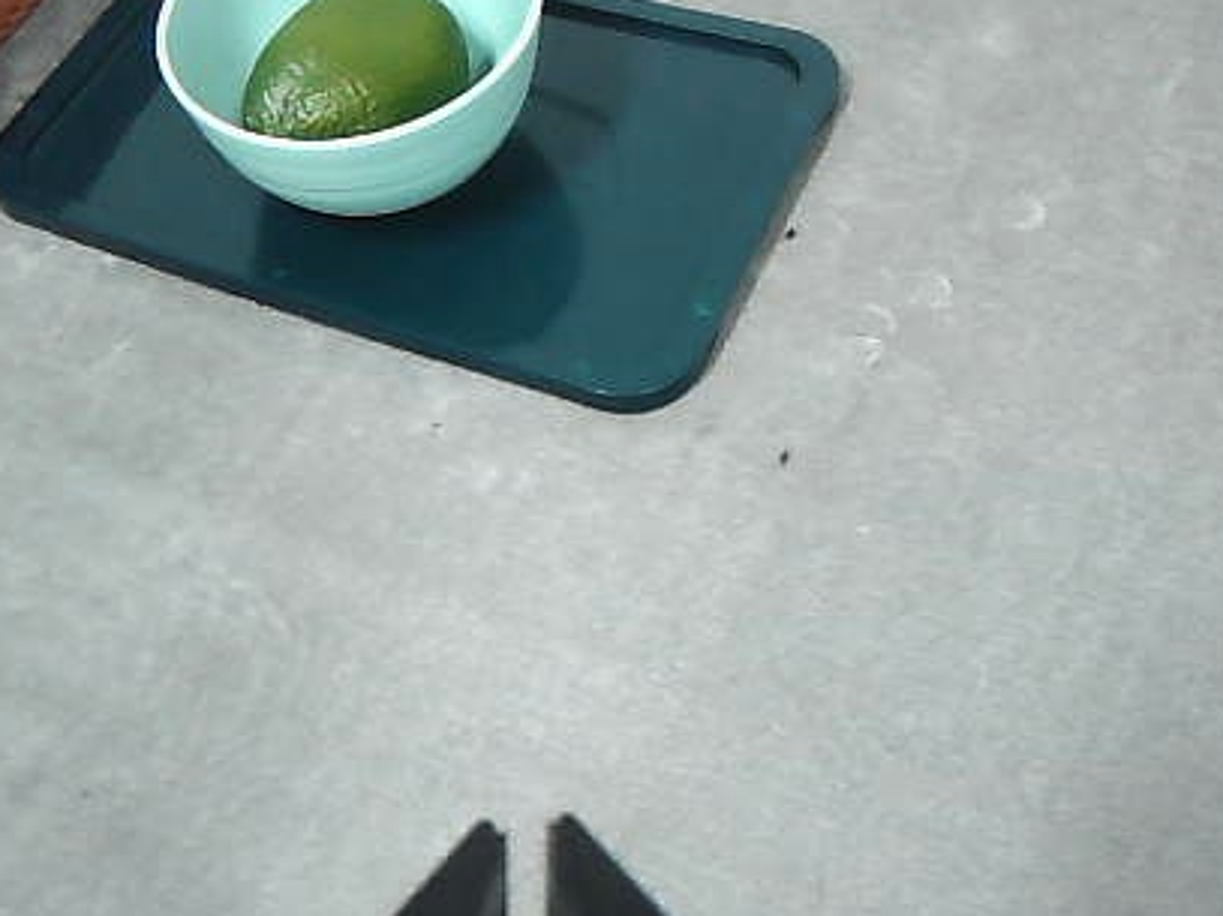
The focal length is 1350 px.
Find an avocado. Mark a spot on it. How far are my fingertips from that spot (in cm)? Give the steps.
Where the fingertips would meet: at (530, 864), depth: about 12.3 cm
Avocado: at (353, 61), depth: about 41.5 cm
Forward = object depth - fingertip depth = 41.5 - 12.3 = 29.2 cm
Right of the fingertips: about -5.2 cm
Down from the fingertips: about -17.6 cm
Distance = sqrt(forward^2 + right^2 + down^2) = sqrt(29.2^2 + (-5.2)^2 + (-17.6)^2) = 34.5 cm
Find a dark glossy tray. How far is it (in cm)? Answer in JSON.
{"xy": [692, 217], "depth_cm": 43.2}
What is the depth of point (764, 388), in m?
0.401
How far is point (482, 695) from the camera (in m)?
0.360
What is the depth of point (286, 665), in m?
0.371
